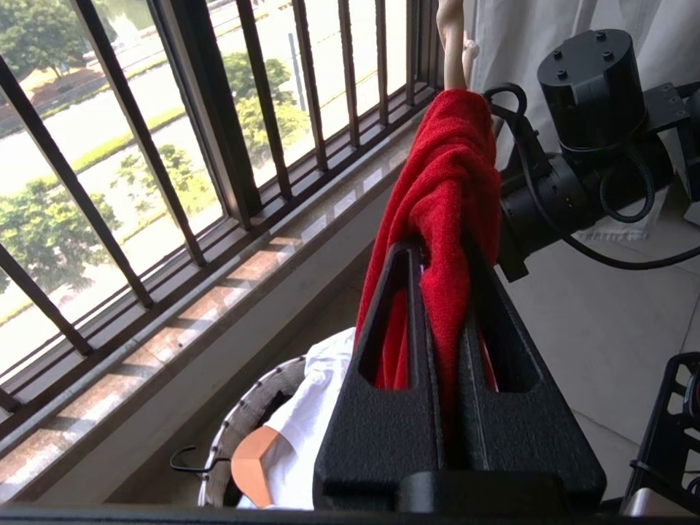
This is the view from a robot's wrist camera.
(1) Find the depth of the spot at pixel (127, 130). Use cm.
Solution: Approximately 83.2 cm.
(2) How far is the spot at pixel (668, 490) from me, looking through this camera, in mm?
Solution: Approximately 508 mm.
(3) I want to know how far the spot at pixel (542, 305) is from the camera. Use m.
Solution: Approximately 1.288 m.
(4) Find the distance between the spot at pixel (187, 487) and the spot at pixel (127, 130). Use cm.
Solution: Approximately 73.8 cm.
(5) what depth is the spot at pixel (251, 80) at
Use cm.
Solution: Approximately 99.9 cm.
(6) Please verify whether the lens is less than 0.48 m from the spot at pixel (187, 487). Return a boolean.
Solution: False
